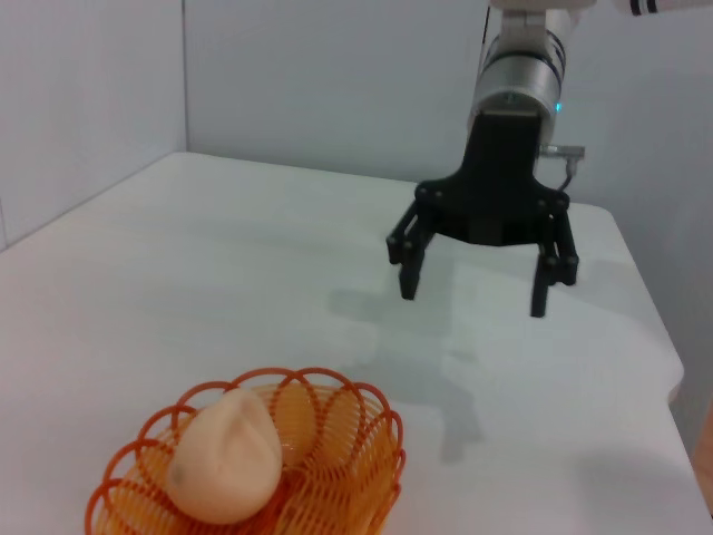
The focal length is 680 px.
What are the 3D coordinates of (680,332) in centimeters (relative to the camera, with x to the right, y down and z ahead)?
(43.8, 8.3, 90.8)

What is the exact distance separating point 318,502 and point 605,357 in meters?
0.297

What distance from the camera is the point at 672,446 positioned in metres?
0.450

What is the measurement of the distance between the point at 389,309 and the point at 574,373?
15.7 centimetres

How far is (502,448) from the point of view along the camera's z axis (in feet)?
1.410

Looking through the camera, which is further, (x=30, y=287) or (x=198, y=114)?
(x=198, y=114)

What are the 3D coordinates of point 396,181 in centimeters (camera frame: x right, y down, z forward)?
(6.3, -11.9, 90.6)

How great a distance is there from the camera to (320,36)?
854 mm

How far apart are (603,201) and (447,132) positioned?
0.216m

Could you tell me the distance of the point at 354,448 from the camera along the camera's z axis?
1.239 ft

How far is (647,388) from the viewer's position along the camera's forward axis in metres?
0.508

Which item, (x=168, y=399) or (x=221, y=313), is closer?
(x=168, y=399)

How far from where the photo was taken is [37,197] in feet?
2.137

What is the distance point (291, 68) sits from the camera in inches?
34.61

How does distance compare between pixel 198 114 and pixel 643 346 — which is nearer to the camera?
pixel 643 346

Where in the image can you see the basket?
[324, 482]

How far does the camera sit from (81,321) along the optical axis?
1.704ft

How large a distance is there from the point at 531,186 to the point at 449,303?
0.228 m
